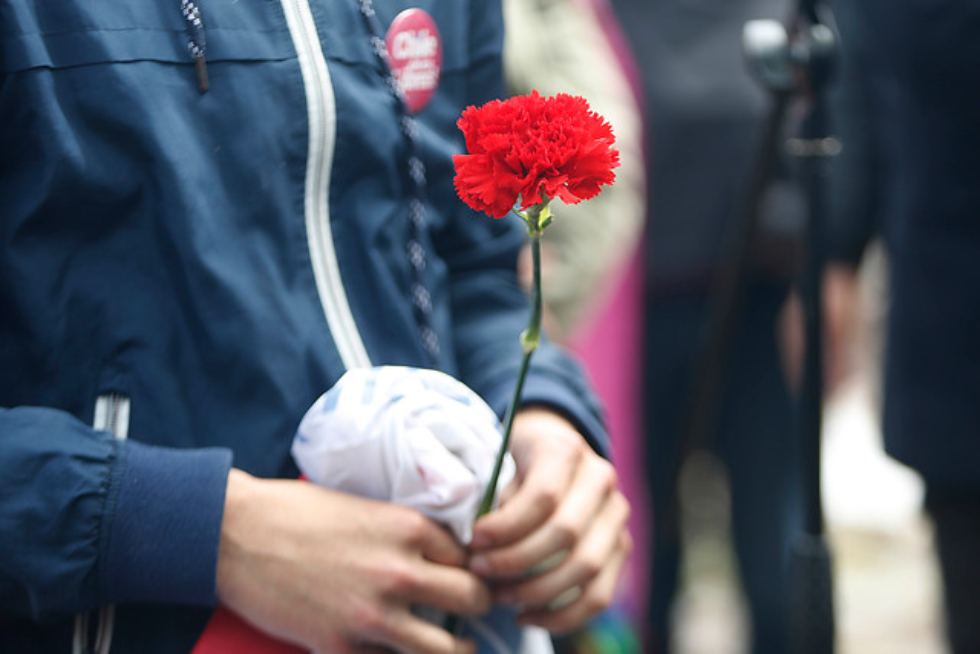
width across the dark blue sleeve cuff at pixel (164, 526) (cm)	8
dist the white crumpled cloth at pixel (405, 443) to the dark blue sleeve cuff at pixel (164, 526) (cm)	14
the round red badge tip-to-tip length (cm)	6
